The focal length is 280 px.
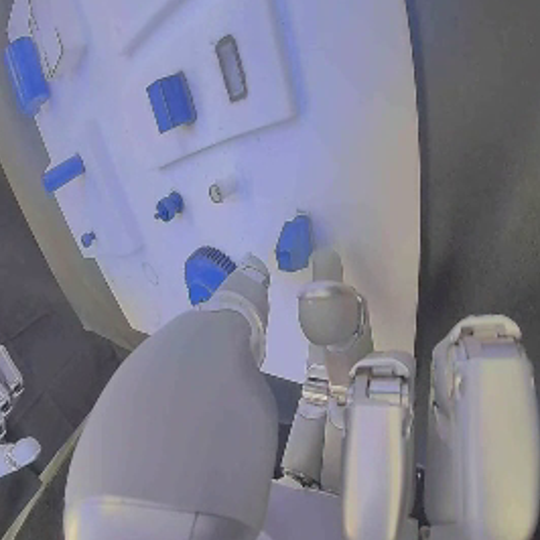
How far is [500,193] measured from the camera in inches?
3.63

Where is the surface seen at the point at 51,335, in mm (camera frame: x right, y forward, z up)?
(-906, 923, -184)

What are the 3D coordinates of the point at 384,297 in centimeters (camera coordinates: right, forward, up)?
(6.1, 14.0, -1.0)

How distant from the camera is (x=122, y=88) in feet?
0.540

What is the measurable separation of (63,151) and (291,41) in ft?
0.822

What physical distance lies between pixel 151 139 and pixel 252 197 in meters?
0.080

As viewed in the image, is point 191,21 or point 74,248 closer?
point 191,21

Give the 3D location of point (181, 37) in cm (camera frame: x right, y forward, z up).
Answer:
(-4.4, 12.2, 9.6)

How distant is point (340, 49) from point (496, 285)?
0.110 metres

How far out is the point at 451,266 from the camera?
0.118m

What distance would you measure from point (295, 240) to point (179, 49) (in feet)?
0.329

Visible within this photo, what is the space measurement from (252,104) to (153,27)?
0.250 feet

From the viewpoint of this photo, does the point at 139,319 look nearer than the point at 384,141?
No

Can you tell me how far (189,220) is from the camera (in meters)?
0.197

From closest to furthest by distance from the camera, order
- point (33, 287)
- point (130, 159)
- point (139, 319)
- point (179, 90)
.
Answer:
point (179, 90) → point (130, 159) → point (139, 319) → point (33, 287)

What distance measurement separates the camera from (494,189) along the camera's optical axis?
9.3 centimetres

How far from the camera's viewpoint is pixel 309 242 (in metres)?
0.143

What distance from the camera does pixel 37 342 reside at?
2.855ft

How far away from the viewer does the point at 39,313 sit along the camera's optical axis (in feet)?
2.866

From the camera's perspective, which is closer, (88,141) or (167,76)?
(167,76)

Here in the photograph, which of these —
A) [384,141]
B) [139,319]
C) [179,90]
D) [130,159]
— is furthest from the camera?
[139,319]

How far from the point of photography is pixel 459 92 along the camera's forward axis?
0.086 meters

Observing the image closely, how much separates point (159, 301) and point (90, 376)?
1.102 m
